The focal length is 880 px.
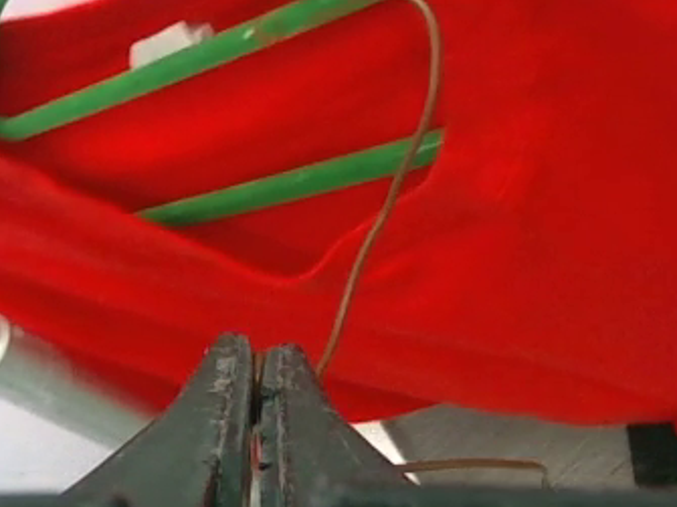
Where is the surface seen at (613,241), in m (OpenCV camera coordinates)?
(0.080, -0.004, 0.263)

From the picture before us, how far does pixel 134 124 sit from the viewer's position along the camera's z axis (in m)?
0.255

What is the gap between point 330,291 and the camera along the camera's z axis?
0.303 m

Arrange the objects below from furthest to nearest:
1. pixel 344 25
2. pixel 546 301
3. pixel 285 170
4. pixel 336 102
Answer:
pixel 546 301 > pixel 285 170 > pixel 336 102 > pixel 344 25

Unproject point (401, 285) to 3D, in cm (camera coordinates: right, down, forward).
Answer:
(2.0, 1.1, 29.9)

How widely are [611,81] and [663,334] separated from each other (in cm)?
13.5

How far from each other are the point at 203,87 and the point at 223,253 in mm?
73

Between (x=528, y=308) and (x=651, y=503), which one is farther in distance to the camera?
(x=528, y=308)

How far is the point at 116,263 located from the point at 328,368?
0.464 feet

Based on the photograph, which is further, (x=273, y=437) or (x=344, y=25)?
(x=344, y=25)

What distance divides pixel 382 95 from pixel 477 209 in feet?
0.156

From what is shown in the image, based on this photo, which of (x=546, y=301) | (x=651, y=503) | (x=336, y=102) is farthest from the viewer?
(x=546, y=301)

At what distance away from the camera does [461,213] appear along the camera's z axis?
0.257 m

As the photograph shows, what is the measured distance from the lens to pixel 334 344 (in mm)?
356

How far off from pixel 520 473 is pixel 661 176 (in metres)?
0.351

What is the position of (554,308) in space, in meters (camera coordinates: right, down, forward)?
(0.073, 0.019, 0.304)

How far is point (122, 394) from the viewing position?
29.5 cm

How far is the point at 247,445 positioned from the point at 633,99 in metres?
0.148

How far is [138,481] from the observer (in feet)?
0.275

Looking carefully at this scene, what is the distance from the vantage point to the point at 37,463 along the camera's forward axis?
0.570 m

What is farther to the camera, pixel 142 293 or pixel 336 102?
pixel 142 293

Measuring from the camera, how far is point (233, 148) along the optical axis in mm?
260

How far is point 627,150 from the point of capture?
226 mm
